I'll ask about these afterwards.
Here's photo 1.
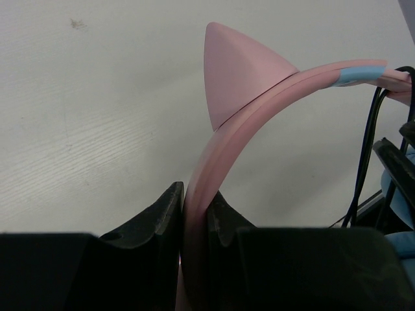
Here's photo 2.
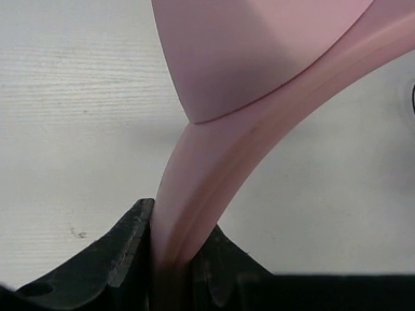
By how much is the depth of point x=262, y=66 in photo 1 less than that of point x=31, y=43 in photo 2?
312 mm

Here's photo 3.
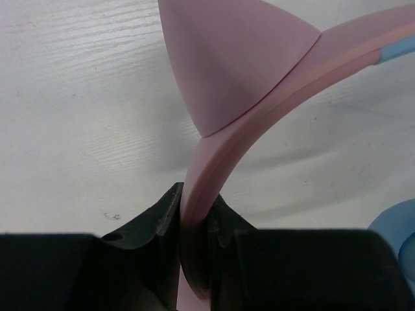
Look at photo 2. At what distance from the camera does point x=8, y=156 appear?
~422 mm

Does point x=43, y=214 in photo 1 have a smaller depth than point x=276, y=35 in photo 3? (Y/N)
N

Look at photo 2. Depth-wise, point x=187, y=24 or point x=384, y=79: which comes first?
Point x=187, y=24

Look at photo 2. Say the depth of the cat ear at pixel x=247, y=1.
~85 mm

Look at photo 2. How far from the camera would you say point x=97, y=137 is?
~439 mm

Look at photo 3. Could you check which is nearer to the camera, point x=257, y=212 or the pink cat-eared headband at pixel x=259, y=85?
The pink cat-eared headband at pixel x=259, y=85

